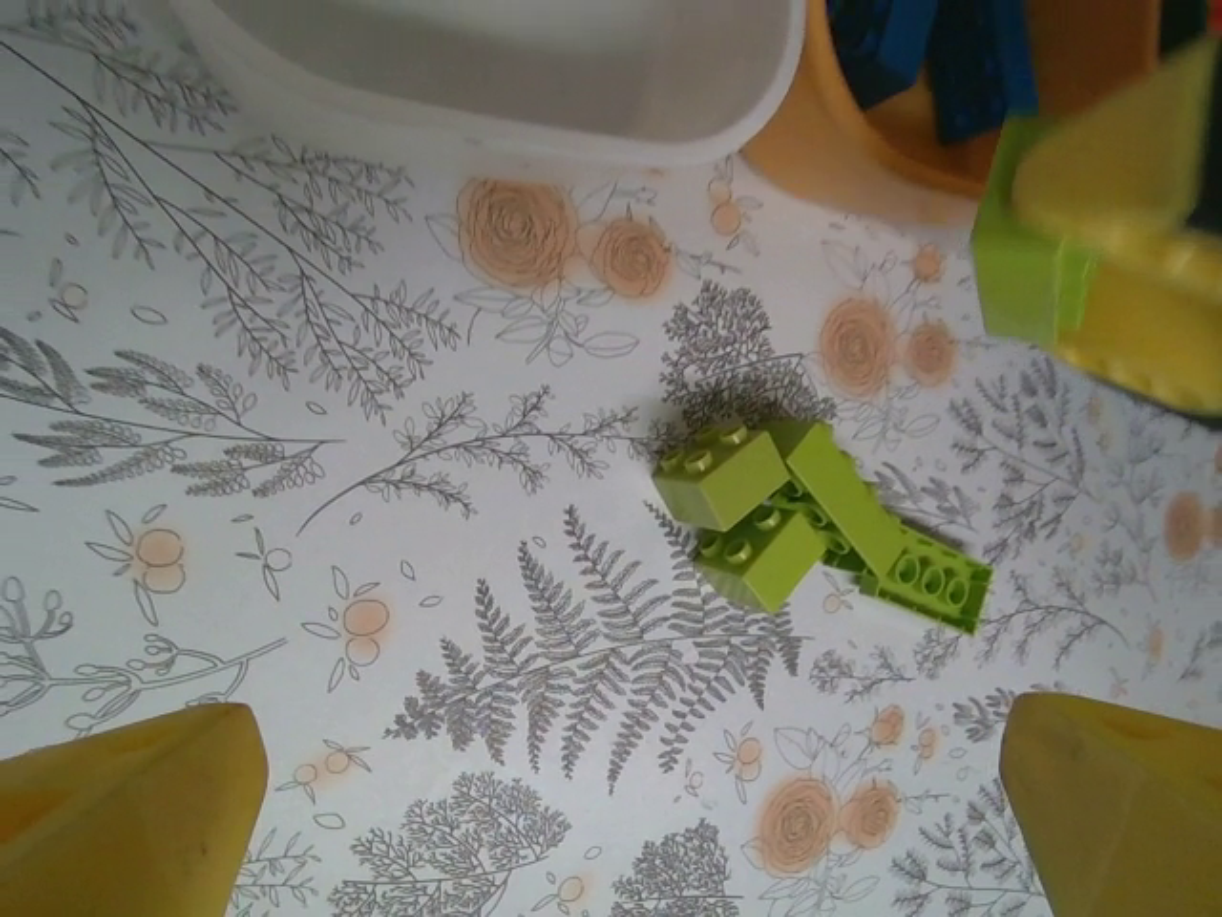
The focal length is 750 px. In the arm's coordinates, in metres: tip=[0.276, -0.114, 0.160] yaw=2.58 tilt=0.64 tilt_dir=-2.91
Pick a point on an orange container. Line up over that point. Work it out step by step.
Orange container: pixel (841, 163)
Going straight down, the gripper lands at: (403, 569)
Gap right in the picture: about 0.122 m
Gap up in the picture: about 0.122 m
Picture right, in the arm's axes = (cos(yaw), sin(yaw)) = (cos(2.58), sin(2.58)) = (-0.846, 0.533)
Picture up, in the arm's axes = (-sin(yaw), cos(yaw)) = (-0.533, -0.846)
Move = gap right * picture right + gap up * picture up = 0.122 * (-0.846, 0.533) + 0.122 * (-0.533, -0.846) = (-0.168, -0.038) m
New position = tip + move = (0.276, -0.114) + (-0.168, -0.038) = (0.108, -0.152) m
Distance to move = sqrt((-0.168)^2 + (-0.038)^2) = 0.172 m
Lined up already (within 0.02 m)? 0.172 >= 0.02, so no
